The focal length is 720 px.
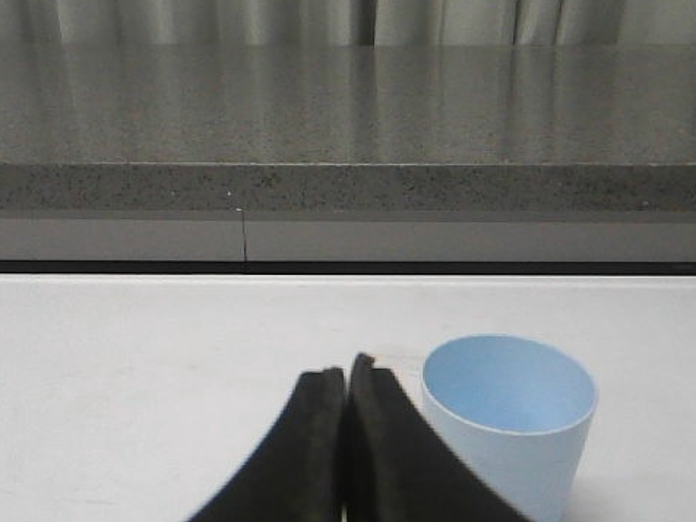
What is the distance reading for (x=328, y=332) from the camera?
51.1cm

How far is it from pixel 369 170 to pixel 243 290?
138 millimetres

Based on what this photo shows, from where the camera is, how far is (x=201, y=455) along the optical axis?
1.290ft

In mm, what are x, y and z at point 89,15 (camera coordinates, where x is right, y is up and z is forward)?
(-408, 389, 1135)

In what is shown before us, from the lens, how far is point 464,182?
554 millimetres

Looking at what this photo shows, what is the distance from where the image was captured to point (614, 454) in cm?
39.5

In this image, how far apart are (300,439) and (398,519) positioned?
2.4cm

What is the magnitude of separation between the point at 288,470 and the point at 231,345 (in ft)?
1.375

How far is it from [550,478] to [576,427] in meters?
0.028

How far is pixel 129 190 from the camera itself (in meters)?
0.566

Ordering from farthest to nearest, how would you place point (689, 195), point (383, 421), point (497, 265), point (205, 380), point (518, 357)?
point (497, 265)
point (689, 195)
point (205, 380)
point (518, 357)
point (383, 421)

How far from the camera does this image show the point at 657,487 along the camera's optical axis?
37.1 centimetres

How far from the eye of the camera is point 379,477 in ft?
0.279

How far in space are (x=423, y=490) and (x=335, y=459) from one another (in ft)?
0.062

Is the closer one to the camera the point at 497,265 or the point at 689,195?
the point at 689,195

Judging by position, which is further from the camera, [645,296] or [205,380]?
[645,296]

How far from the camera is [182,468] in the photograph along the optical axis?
0.383 meters

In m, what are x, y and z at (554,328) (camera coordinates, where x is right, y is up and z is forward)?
(0.148, -0.048, 0.516)

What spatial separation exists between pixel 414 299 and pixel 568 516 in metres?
0.231

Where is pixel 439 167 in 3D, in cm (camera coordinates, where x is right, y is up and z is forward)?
(7.0, 7.2, 55.0)

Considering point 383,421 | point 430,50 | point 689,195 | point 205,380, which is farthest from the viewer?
point 430,50

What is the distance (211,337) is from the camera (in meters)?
0.507

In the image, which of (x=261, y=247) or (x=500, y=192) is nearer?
(x=500, y=192)
